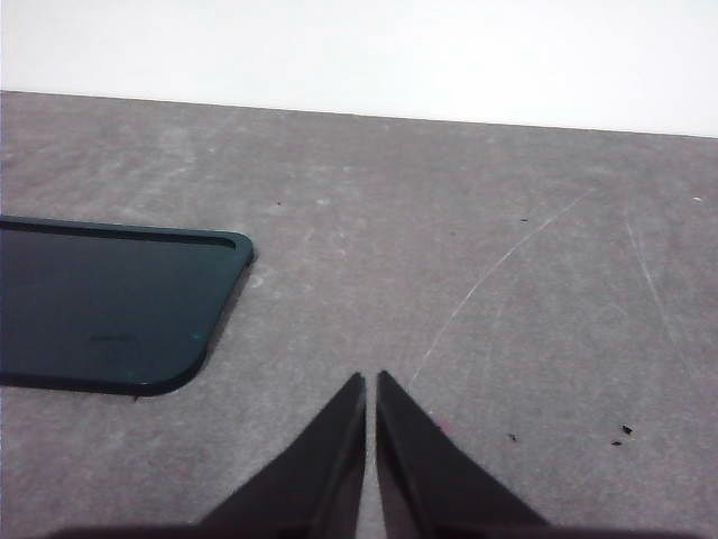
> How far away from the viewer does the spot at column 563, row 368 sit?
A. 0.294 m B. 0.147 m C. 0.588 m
A
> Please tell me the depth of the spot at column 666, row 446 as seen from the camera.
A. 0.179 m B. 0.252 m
B
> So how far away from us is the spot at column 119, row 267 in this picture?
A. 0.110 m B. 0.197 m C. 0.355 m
C
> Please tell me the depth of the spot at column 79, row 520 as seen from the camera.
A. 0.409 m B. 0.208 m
B
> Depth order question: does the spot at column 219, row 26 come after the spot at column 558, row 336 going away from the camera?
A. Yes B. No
A
